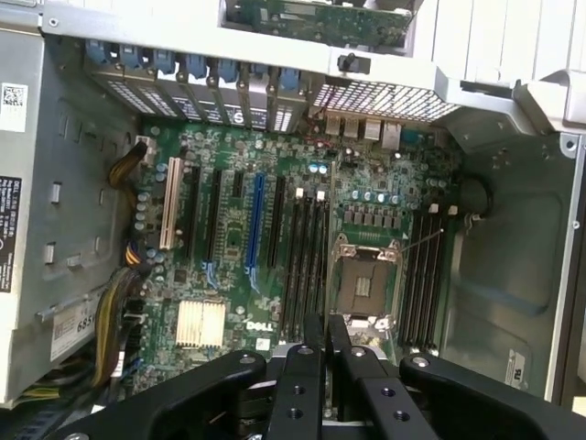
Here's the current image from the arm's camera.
[request] The point at (x=314, y=80) is how far from the point at (x=449, y=237)? Use cm.
[reply] 23.4
[request] The point at (x=461, y=120) is how far from the point at (x=384, y=239)? Use cm.
[reply] 13.9
[request] The point at (x=59, y=320) is how far from the point at (x=515, y=103)? Use cm.
[reply] 34.6
[request] How much farther from the camera is the point at (x=517, y=262) than the point at (x=314, y=80)? Use cm.
[reply] 5.8
[request] The point at (x=449, y=237) vs the point at (x=59, y=320): is the first one nearer the camera? (Y/N)
[reply] N
[request] Is it more than 20 cm from the camera to the point at (x=461, y=120)? (Y/N)
[reply] Y
[request] Does the point at (x=384, y=239) or the point at (x=515, y=103) sit farther from the camera?
[reply] point at (x=384, y=239)
